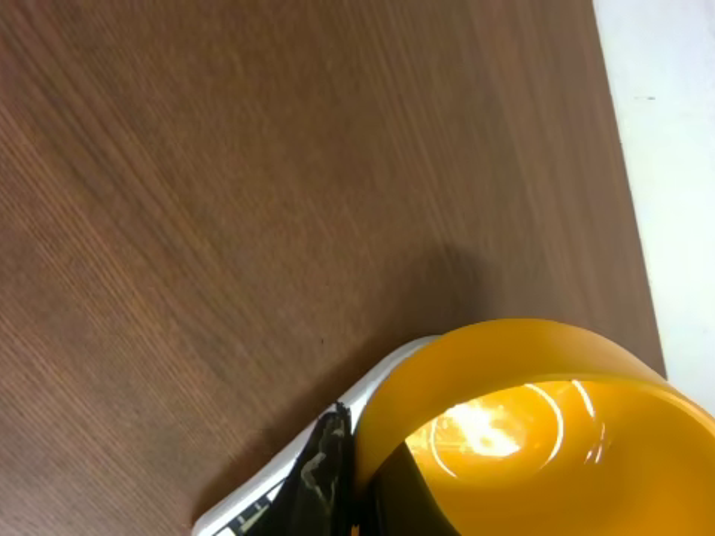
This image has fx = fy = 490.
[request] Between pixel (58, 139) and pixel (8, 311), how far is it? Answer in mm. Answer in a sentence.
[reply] Pixel (58, 139) lies at a distance from pixel (8, 311) of about 78 mm.
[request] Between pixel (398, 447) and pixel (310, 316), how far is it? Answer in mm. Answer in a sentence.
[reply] Pixel (398, 447) lies at a distance from pixel (310, 316) of about 219 mm.
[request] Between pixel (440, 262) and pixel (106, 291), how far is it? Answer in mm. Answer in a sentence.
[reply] Pixel (440, 262) lies at a distance from pixel (106, 291) of about 214 mm.
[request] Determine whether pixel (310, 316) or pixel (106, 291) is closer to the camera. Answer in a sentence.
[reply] Of pixel (310, 316) and pixel (106, 291), the one in front from the camera's view is pixel (106, 291).
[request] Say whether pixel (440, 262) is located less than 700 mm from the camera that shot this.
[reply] yes
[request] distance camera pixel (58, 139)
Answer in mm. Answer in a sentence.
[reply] The depth of pixel (58, 139) is 212 mm.
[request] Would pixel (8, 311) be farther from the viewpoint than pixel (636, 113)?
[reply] no
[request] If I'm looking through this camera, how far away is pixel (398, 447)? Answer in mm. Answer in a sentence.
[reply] In camera coordinates, pixel (398, 447) has a depth of 76 mm.
